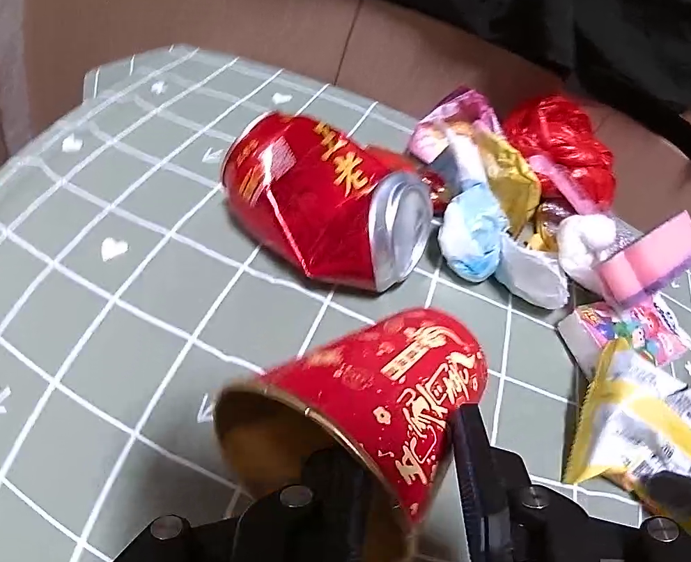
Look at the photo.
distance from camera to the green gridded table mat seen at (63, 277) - 7.1 inches.
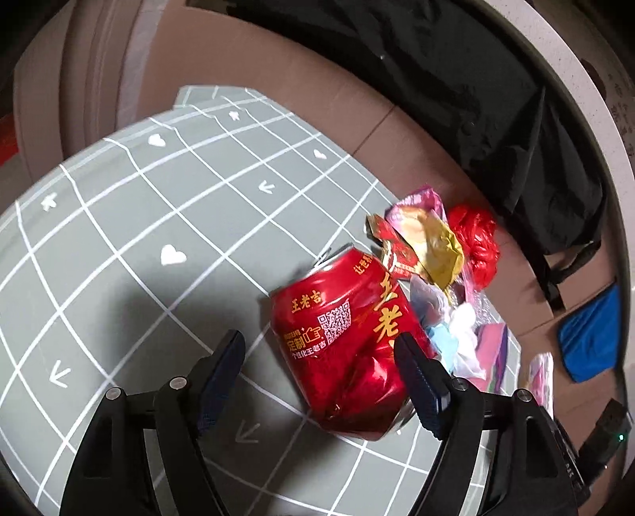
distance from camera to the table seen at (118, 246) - 4.1 inches.
